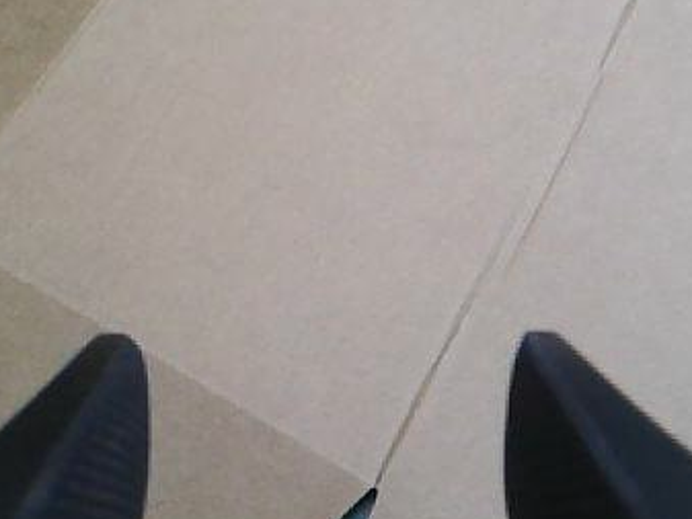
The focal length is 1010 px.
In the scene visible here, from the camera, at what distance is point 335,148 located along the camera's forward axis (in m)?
0.367

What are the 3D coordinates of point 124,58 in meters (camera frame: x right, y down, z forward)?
(-0.087, -0.079, 0.391)

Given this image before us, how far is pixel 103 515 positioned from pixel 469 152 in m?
0.274

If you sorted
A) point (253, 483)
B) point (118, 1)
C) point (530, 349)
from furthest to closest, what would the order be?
point (118, 1) → point (253, 483) → point (530, 349)

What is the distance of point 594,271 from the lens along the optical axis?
34.2 cm

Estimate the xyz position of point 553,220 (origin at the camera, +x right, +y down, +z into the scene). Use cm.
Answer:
(7.1, -1.4, 35.0)

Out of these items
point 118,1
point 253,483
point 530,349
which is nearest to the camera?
point 530,349

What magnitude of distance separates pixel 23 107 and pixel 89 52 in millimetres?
34

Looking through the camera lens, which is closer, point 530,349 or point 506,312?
point 530,349

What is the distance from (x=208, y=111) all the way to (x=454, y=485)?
0.160 m

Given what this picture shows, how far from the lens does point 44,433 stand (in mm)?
95

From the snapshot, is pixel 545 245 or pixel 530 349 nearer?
pixel 530 349

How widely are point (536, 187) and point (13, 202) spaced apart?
19.0 centimetres

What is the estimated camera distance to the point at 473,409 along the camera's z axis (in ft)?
1.085

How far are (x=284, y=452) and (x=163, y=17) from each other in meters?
0.178

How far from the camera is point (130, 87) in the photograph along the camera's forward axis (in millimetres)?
386

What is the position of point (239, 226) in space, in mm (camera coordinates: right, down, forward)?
(-38, -12, 360)

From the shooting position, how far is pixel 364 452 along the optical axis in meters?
0.329

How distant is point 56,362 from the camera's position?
1.146 feet

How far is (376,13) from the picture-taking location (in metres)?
0.387

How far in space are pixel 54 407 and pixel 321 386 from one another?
0.787ft

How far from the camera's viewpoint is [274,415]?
336 mm

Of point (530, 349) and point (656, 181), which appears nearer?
point (530, 349)
